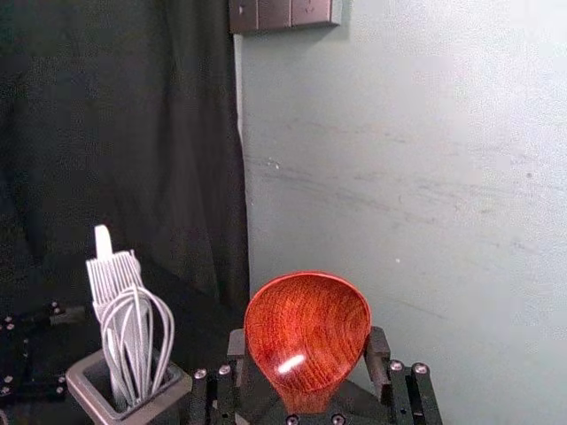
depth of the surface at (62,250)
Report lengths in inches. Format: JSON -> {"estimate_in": 29.9}
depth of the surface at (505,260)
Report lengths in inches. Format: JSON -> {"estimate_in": 22.5}
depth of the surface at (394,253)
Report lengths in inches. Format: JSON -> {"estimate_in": 27.5}
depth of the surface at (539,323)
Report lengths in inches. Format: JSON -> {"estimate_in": 22.2}
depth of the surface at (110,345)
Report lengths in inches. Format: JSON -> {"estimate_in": 10.1}
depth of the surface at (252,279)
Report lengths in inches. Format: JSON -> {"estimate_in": 40.0}
